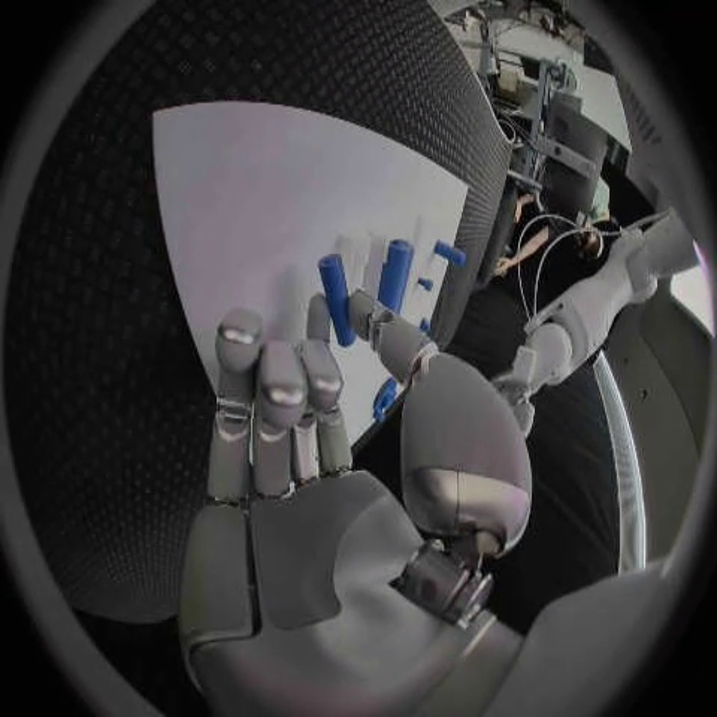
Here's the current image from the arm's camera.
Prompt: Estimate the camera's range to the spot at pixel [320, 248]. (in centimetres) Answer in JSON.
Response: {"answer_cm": 13.0}

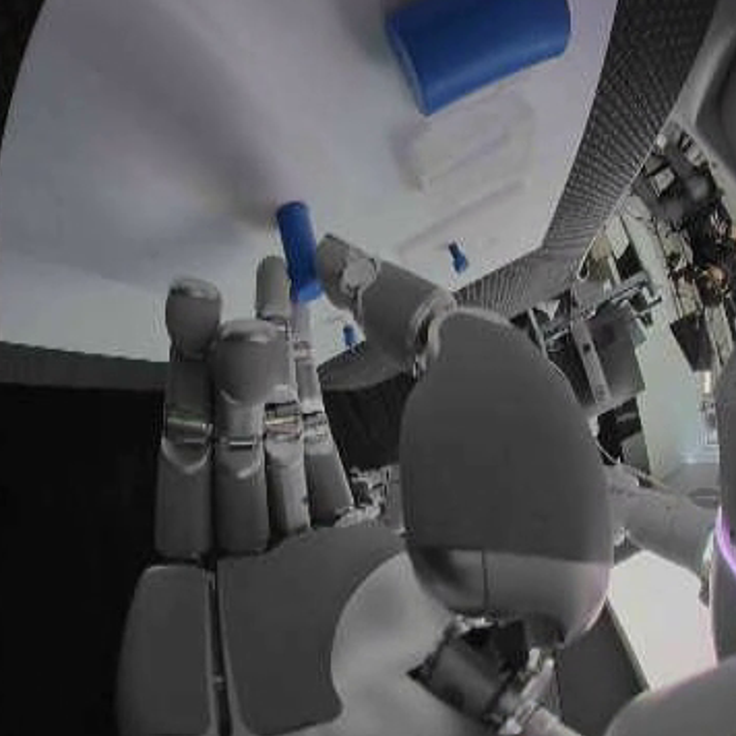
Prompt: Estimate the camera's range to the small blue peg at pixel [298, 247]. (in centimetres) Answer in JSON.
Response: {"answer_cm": 11.9}

